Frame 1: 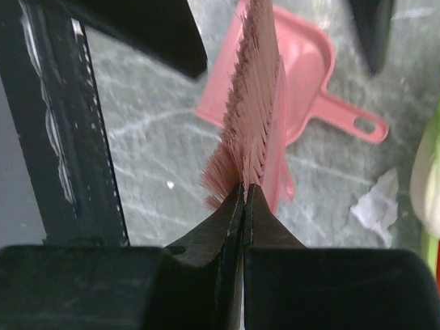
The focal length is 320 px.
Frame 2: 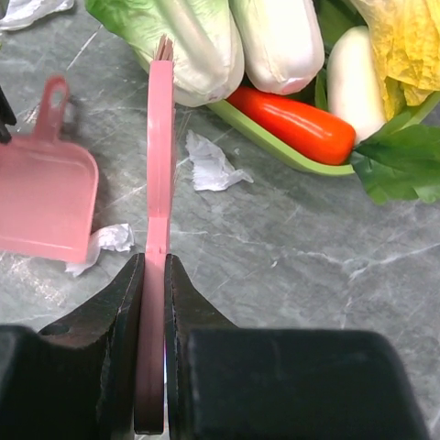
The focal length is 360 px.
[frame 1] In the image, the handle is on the right.
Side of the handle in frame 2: left.
